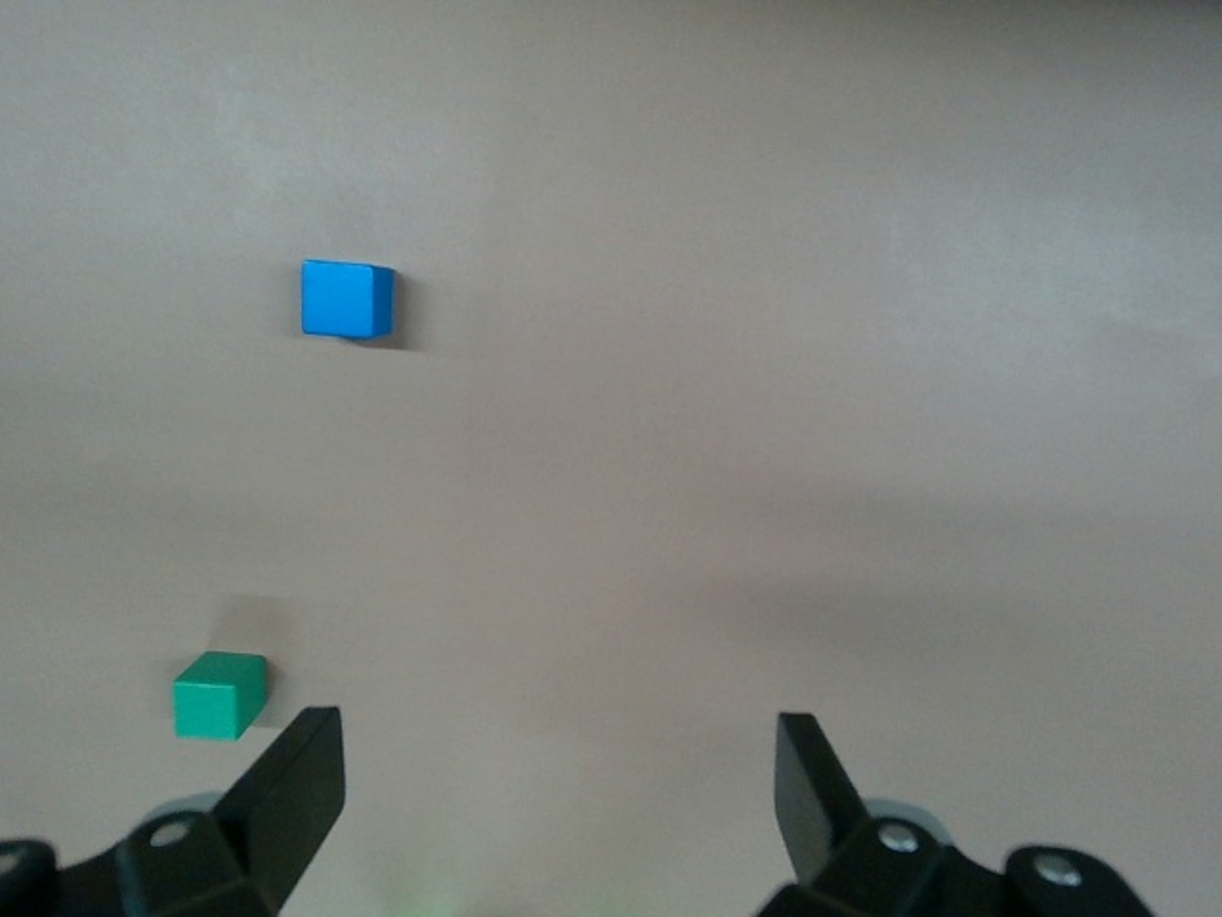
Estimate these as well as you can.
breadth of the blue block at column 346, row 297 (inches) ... 2.3
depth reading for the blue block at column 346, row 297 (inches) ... 19.6
